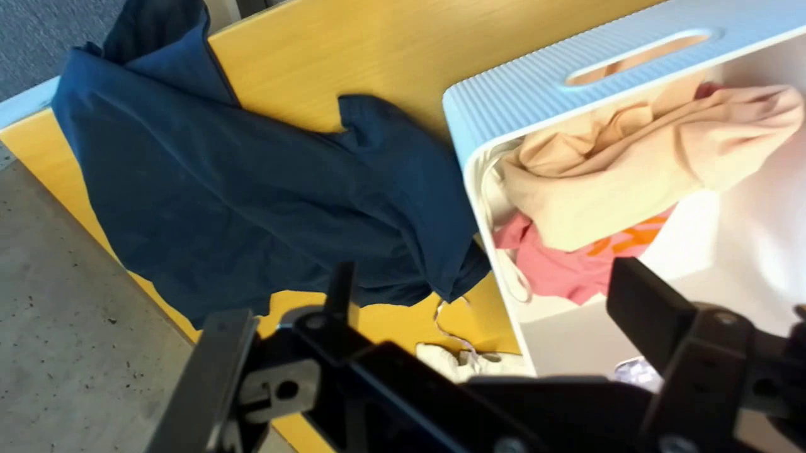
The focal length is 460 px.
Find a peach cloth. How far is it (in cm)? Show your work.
Location: (594, 175)
Edges: (636, 102), (676, 201)
Apparent span = sqrt((676 - 636)^2 + (201 - 102)^2) = 107 px
Actual span: about 9.5 cm
Distance = focal length * actual span / apparent span = 460 * 9.5 / 107 = 40.8 cm
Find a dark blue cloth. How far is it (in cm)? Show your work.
Location: (242, 200)
Edges: (59, 86), (450, 300)
Apparent span = sqrt((450 - 59)^2 + (300 - 86)^2) = 446 px
Actual span: about 42.2 cm
Distance = focal length * actual span / apparent span = 460 * 42.2 / 446 = 43.5 cm
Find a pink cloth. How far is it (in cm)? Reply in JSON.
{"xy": [567, 274], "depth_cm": 54.5}
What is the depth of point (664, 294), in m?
0.132
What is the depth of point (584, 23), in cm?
41.0
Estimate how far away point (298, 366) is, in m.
0.110
